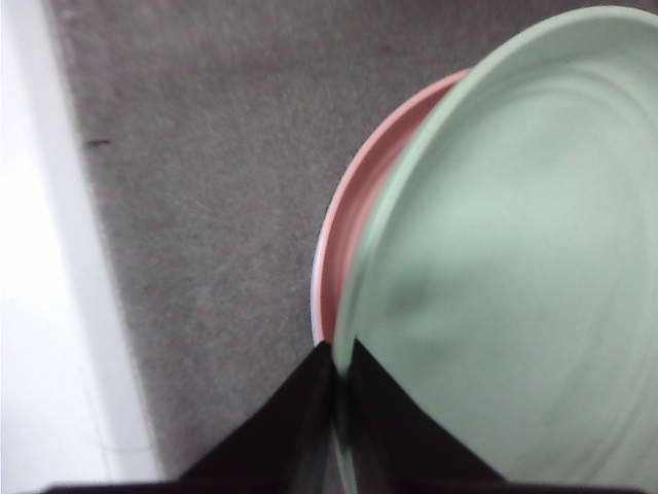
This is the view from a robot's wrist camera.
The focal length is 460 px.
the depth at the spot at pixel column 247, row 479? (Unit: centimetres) about 6.7 cm
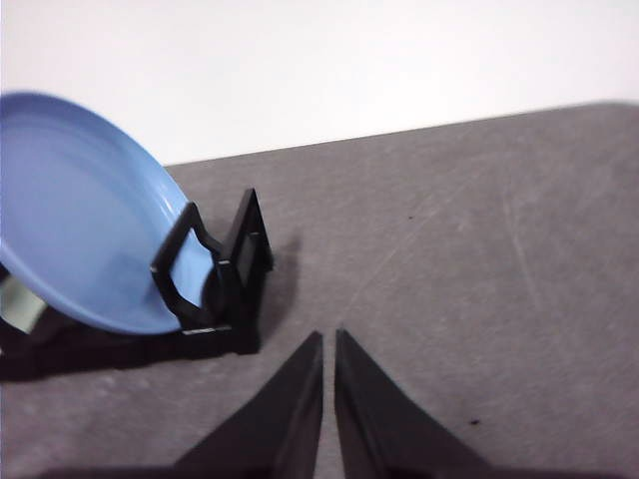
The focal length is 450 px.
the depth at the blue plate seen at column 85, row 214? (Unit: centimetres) about 33.5 cm
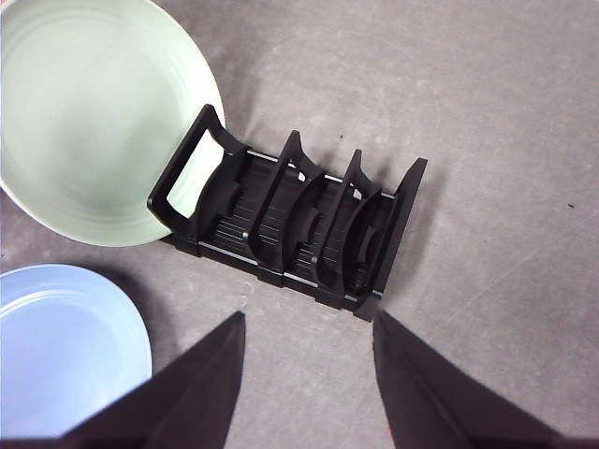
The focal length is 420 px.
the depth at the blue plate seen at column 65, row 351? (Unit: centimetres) about 34.8 cm
